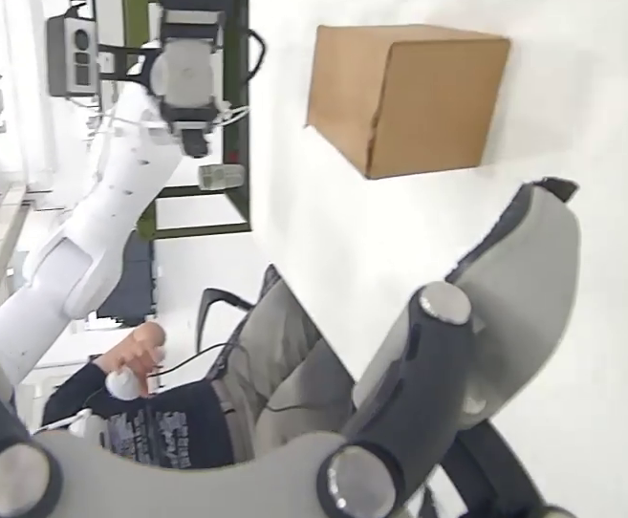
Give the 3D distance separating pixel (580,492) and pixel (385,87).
0.255 m

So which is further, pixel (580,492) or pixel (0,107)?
Probably pixel (0,107).

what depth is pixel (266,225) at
Pixel (266,225) sits about 0.760 m away.

